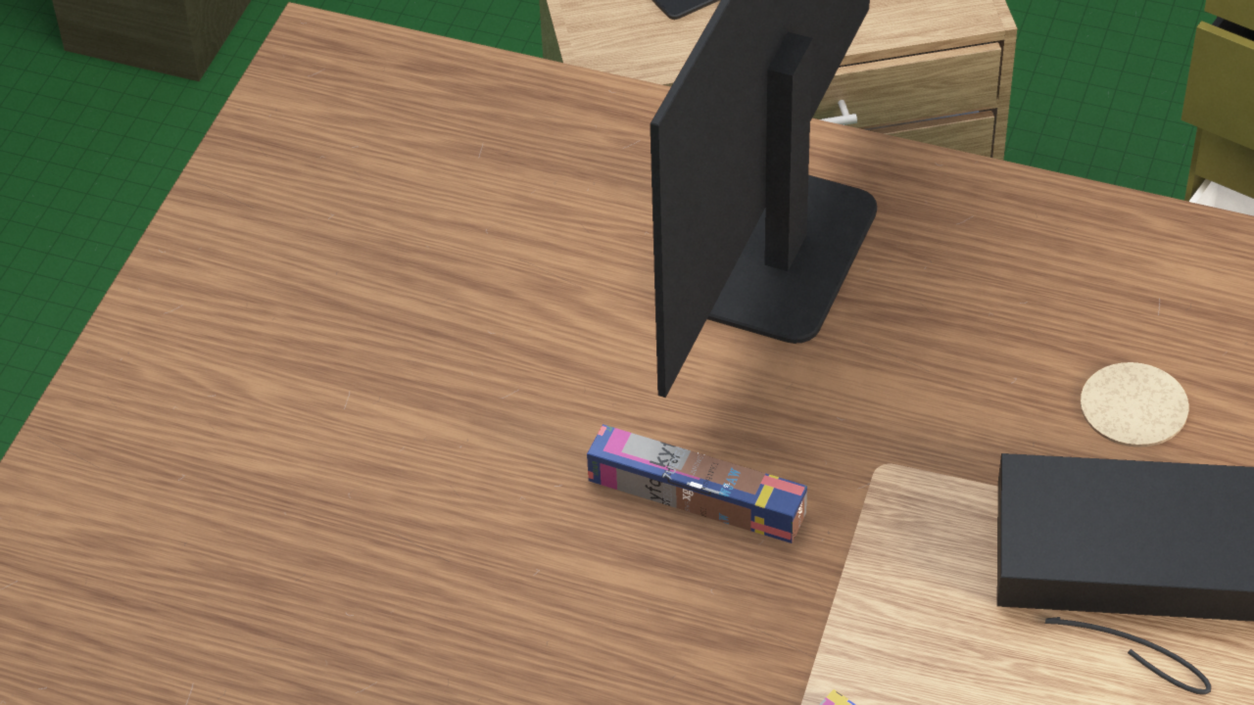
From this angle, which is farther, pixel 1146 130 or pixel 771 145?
pixel 1146 130

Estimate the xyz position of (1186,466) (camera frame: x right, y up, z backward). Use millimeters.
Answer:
(518, -106, -2607)

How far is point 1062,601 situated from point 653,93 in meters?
0.780

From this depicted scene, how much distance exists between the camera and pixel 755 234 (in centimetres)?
286.5

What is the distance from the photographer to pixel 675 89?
238.3 centimetres

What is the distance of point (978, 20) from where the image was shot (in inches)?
130.13

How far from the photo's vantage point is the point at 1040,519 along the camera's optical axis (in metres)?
2.571

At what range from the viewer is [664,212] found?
244.6 cm

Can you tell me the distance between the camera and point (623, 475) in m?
2.644

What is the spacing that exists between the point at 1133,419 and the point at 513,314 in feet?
2.030

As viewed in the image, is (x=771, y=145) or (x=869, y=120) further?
(x=869, y=120)

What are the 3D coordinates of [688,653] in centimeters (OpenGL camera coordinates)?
(5.5, -27.2, -254.1)

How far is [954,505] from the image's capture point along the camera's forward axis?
8.669ft

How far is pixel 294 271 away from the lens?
112.69 inches

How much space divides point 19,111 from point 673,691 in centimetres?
191.8

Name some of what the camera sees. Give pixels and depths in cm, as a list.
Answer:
- monitor (751, 179): 269.9 cm

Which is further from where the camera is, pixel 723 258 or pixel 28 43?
pixel 28 43

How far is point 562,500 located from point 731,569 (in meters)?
0.178
